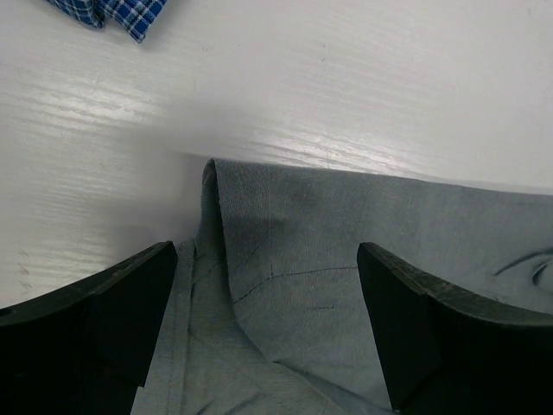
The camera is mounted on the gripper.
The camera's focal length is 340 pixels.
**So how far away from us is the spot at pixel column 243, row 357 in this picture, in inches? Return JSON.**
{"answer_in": 7.4}

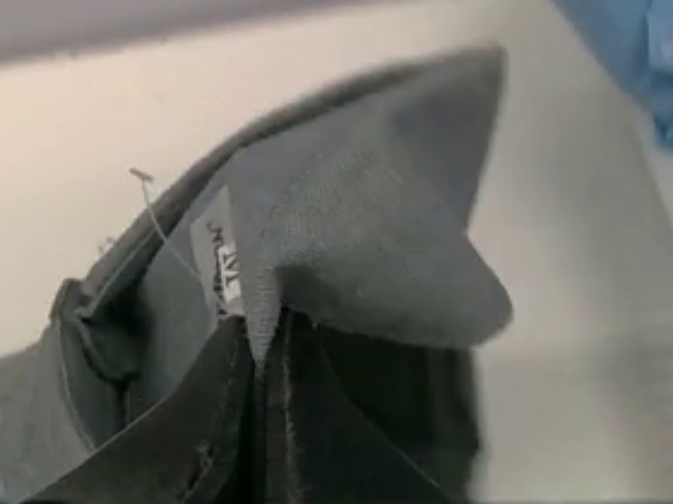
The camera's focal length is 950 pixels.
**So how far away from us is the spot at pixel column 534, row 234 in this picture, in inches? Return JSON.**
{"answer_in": 19.2}

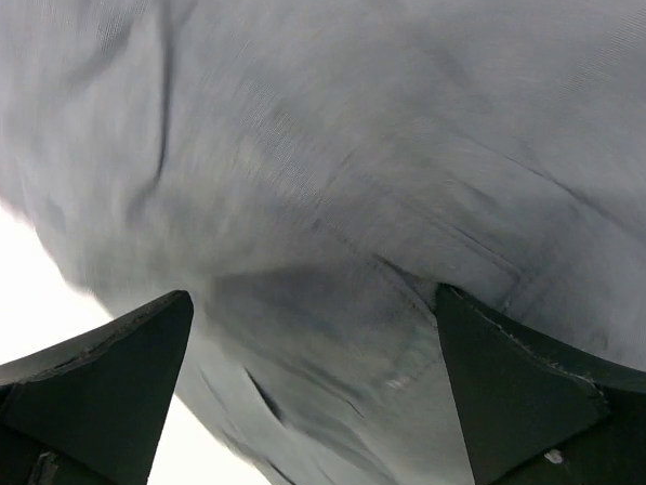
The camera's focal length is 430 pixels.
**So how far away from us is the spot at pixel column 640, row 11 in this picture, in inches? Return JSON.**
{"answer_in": 3.9}

